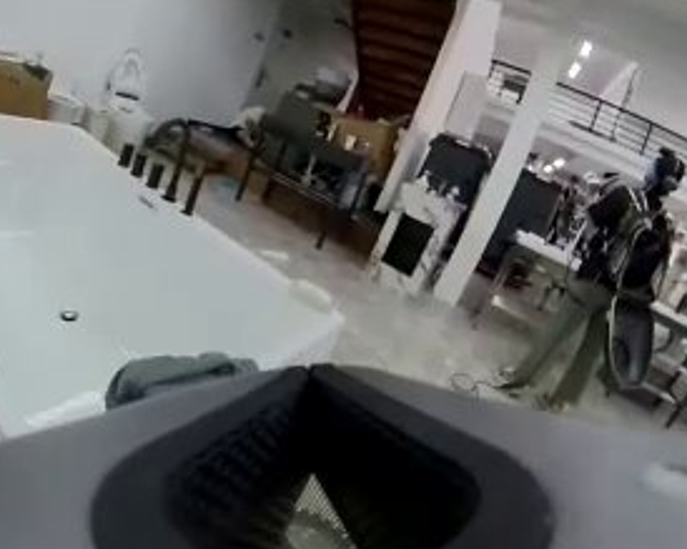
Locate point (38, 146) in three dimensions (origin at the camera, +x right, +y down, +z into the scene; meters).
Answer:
(-1.208, -0.459, 1.158)

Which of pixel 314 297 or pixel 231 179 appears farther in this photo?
pixel 231 179

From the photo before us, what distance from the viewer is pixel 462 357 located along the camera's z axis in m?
2.351

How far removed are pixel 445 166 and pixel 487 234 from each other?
0.697m

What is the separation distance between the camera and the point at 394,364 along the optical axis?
6.459ft

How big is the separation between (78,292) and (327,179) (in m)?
2.589

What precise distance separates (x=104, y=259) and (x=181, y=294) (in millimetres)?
373

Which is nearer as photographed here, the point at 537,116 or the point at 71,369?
the point at 71,369

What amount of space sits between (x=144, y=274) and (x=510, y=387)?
80.69 inches

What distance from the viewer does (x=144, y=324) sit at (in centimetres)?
107.3

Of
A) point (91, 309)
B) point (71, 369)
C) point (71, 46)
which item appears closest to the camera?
point (71, 369)

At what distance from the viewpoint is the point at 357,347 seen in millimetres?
1969

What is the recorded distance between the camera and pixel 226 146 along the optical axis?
389.7cm

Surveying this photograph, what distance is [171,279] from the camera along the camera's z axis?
1.046 m

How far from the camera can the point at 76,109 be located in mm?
2339

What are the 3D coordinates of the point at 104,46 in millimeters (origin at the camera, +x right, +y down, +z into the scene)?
(-2210, -2042, 2643)

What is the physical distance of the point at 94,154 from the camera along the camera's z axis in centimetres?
119.5

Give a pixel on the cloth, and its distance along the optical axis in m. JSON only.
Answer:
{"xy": [179, 372], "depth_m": 0.422}
